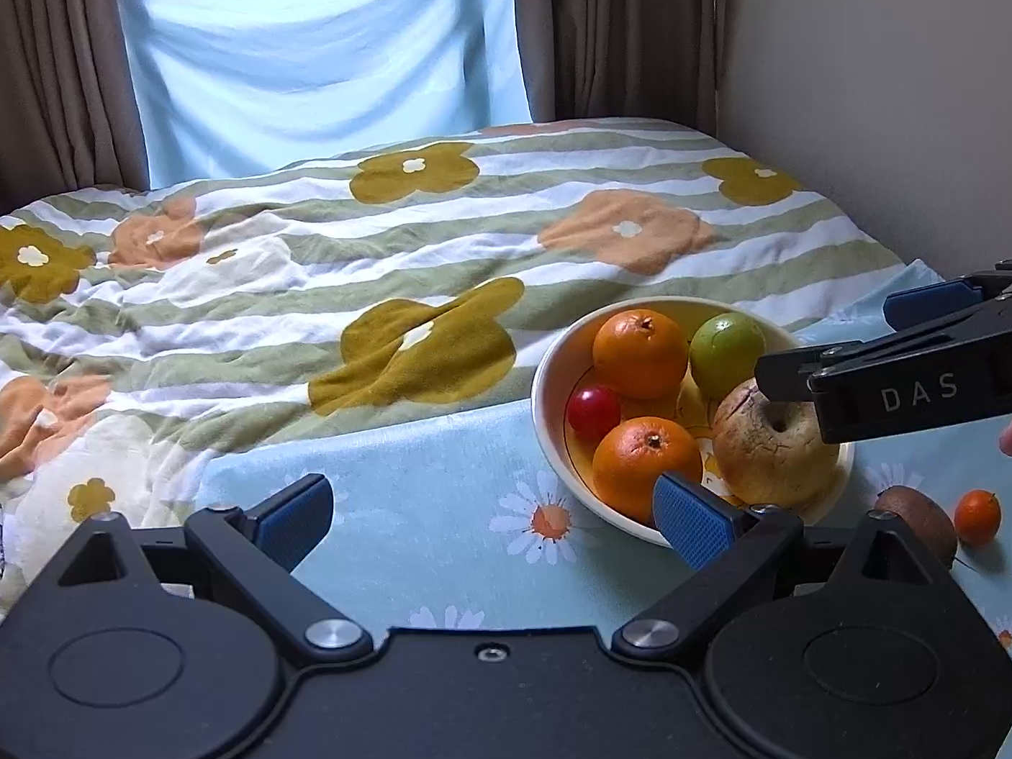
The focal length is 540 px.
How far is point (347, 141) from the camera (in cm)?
140.3
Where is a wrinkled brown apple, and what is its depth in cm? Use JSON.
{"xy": [771, 451], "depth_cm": 23.7}
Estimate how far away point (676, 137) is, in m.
1.196
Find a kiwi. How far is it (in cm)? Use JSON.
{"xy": [915, 506], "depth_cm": 22.3}
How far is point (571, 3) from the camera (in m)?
1.184
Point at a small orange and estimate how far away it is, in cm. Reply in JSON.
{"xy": [643, 448], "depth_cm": 25.7}
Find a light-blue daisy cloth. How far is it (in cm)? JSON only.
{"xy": [471, 536], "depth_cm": 28.2}
